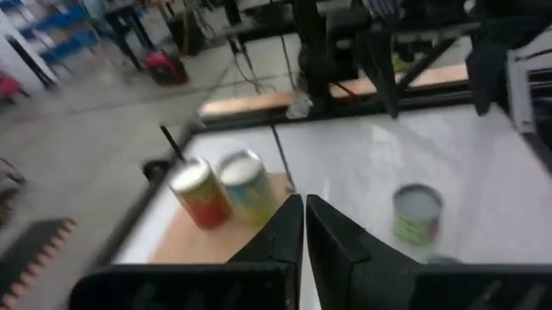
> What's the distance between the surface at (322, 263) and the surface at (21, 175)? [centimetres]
They're about 383.7 cm apart.
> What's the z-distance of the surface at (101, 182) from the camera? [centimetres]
About 236.9 cm.
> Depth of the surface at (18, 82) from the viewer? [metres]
4.666 m.
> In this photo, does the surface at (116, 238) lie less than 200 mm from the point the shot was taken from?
no
